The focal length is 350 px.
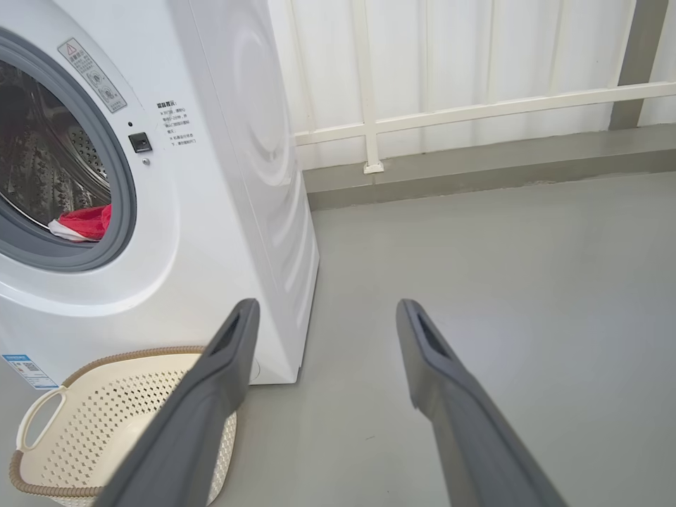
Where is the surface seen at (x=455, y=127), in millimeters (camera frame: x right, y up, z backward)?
(410, 439, -1233)

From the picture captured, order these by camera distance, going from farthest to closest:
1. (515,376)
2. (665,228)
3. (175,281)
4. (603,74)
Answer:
(603,74) → (665,228) → (515,376) → (175,281)

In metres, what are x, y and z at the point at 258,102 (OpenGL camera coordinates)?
(-0.121, 0.229, -0.516)

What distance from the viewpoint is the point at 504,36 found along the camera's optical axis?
1034 millimetres

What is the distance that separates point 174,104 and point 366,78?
86.1cm

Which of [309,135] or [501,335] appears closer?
[501,335]

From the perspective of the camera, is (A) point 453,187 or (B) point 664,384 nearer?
(B) point 664,384

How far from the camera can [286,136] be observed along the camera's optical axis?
2.210 ft

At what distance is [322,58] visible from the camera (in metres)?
1.08

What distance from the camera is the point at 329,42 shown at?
3.447 ft

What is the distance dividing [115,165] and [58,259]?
0.697 feet

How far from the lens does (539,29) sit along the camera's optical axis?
1014mm

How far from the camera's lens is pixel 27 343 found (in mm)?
571

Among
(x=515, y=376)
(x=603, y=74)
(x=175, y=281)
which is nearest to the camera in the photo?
(x=175, y=281)

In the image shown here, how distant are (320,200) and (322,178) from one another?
0.10 metres

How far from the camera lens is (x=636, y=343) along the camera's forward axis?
57.6 cm

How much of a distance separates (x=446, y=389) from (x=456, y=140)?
1320 millimetres

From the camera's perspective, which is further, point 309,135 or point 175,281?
point 309,135

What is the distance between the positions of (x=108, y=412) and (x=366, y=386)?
44.4 centimetres

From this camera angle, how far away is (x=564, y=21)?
98.8cm

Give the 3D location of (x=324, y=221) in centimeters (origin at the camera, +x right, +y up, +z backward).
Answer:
(-4.5, 10.2, -110.2)

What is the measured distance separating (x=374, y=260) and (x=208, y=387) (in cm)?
82.9

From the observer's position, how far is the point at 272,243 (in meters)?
0.54
